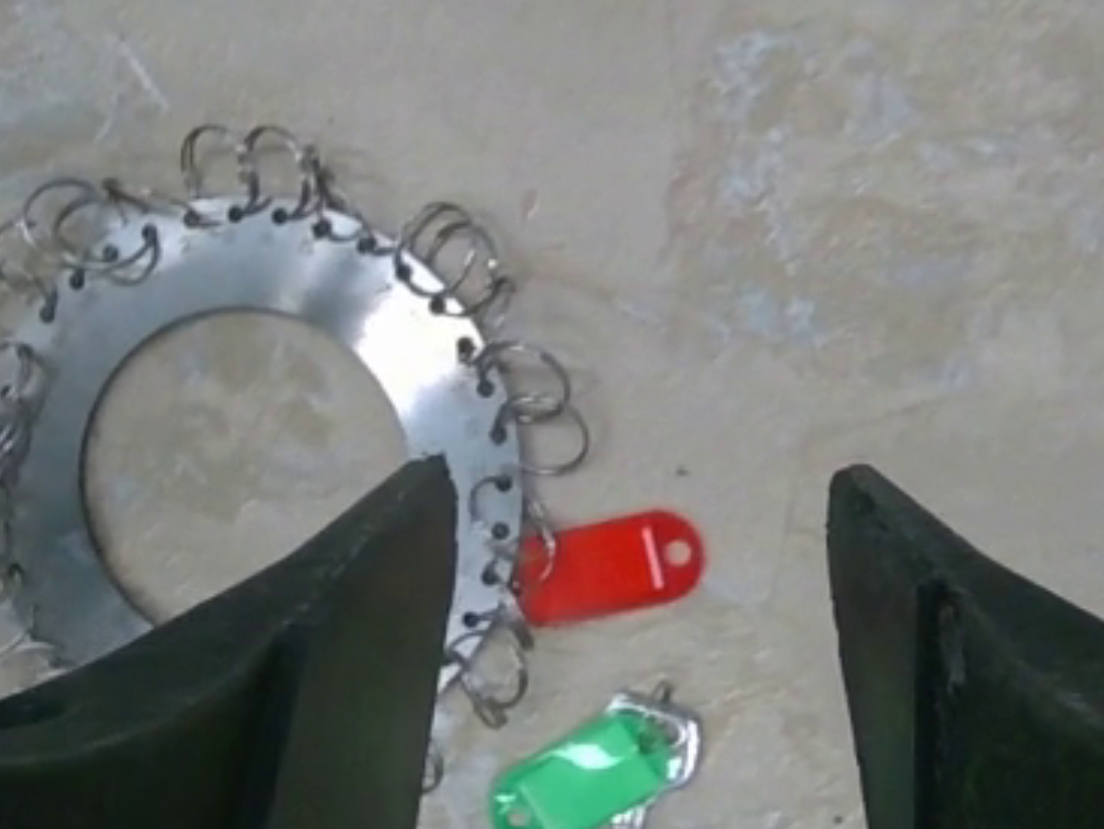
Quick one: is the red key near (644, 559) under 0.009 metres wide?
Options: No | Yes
No
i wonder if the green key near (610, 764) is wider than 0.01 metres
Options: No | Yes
Yes
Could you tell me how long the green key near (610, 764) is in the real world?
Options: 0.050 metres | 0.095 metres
0.050 metres
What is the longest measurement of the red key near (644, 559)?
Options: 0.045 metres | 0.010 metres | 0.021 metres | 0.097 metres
0.045 metres
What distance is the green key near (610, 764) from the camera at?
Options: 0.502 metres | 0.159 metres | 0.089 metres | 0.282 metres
0.282 metres
